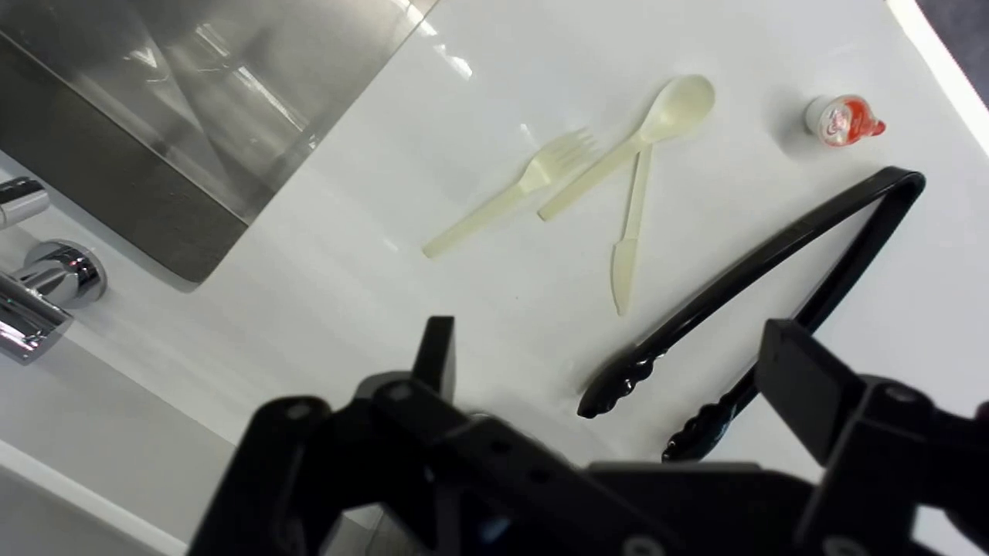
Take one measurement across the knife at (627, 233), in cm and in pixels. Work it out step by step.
Physical size ≈ 12.3 cm
Edges: (616, 307), (640, 151)
Apparent size = √((640 − 616)² + (307 − 151)²) = 158 px
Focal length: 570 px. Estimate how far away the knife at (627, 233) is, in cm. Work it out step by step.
Depth = focal length × physical size / apparent size = 570 × 12.3 / 158 = 44.4 cm
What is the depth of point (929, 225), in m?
0.44
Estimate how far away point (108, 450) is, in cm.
40.7
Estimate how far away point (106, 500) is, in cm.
38.2
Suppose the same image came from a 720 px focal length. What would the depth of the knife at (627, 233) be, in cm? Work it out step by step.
Depth = focal length × physical size / apparent size = 720 × 12.3 / 158 = 56.1 cm
